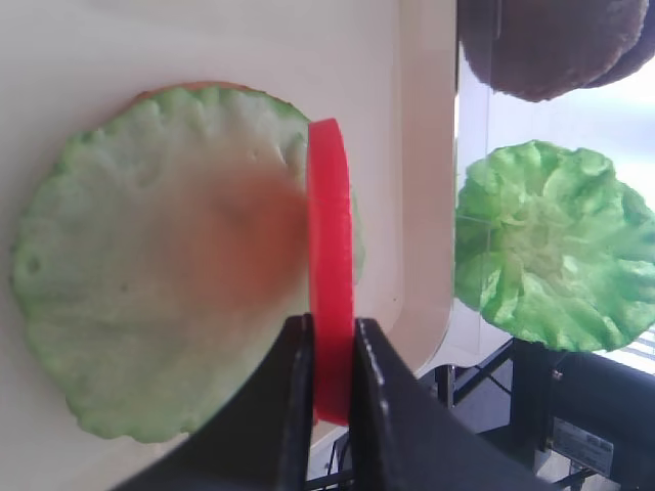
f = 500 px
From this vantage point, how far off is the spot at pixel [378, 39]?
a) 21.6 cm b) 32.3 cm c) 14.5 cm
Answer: a
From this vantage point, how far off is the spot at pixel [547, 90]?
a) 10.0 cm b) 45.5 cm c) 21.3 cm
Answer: c
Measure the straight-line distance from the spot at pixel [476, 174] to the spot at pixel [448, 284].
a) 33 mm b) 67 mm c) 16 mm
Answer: b
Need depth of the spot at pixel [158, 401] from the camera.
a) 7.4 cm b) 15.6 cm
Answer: b
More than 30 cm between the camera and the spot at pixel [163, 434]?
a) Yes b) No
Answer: b
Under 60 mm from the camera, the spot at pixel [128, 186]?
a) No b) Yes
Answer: a
